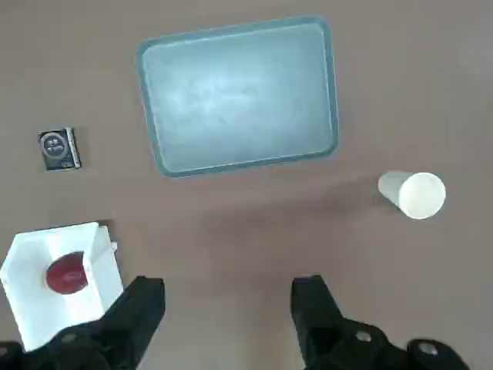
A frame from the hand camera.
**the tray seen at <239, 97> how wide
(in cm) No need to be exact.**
approx. 25 centimetres

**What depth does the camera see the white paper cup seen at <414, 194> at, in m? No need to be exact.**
approx. 0.49 metres

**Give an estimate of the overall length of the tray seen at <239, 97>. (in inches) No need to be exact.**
approx. 14 inches

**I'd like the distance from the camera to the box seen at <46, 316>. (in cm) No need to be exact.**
approx. 58 centimetres

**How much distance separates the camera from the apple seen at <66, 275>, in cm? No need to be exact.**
approx. 55 centimetres

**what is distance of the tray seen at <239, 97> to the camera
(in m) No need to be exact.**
approx. 0.55 metres

